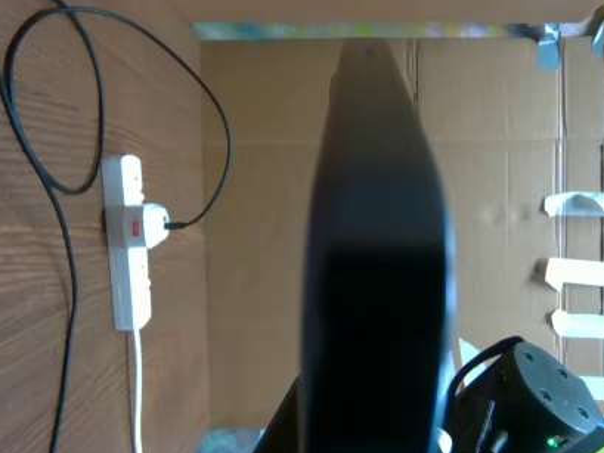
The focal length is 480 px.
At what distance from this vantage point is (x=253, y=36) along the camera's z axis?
98.2cm

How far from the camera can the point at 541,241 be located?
0.969 meters

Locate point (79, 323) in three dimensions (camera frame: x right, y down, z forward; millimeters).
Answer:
(-224, 98, 496)

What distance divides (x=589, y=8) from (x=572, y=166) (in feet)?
0.985

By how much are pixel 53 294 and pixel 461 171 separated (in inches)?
30.65

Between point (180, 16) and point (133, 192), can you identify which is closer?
point (133, 192)

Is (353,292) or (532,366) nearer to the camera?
(353,292)

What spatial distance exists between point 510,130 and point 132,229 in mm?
768

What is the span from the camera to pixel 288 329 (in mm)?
1002

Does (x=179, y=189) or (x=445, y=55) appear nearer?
(x=179, y=189)

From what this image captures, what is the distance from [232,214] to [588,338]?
2.609 ft

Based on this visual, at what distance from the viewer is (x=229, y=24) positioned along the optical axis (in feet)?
3.084

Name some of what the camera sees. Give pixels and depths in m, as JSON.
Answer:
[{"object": "white lead", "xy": [138, 407], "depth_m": 0.623}, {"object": "cardboard wall", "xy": [508, 185], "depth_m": 0.966}, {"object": "socket", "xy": [127, 244], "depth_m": 0.553}, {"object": "phone", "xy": [375, 244], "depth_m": 0.051}]

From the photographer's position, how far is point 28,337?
1.359ft

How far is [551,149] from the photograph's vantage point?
3.142 ft

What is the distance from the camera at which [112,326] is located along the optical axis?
0.570 m

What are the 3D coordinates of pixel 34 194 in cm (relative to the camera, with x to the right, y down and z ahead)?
(-22.9, -2.8, 42.5)

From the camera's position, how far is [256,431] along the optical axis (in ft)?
3.326
